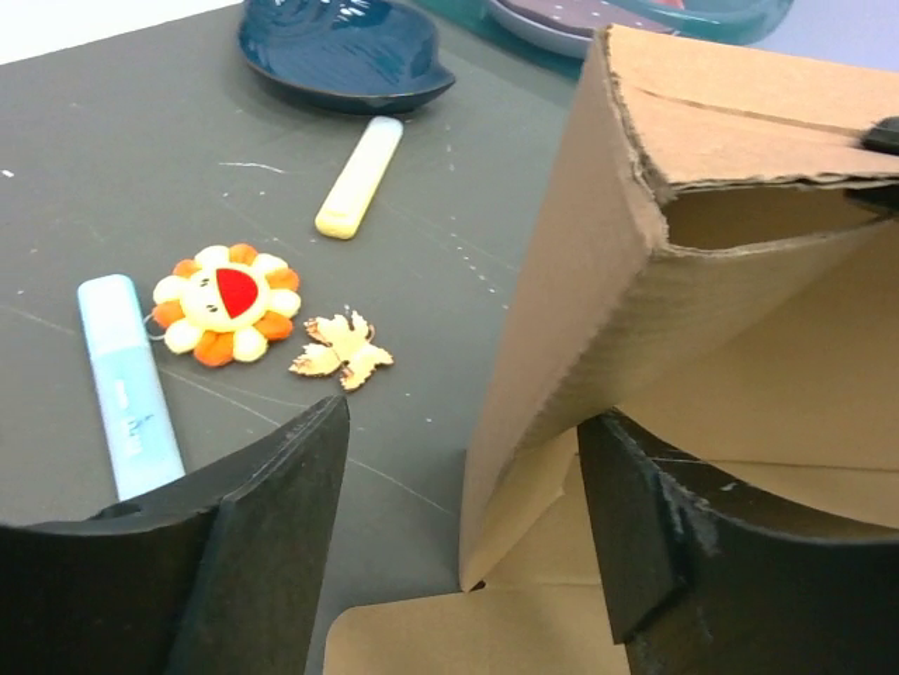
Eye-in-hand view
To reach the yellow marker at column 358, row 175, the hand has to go left.
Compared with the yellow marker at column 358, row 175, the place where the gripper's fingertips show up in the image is lower.
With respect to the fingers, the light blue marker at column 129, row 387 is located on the left.
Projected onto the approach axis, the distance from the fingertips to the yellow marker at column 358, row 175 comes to 0.212 meters.
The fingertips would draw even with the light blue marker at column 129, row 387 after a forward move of 0.048 meters.
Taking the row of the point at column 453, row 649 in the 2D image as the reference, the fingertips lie above it.
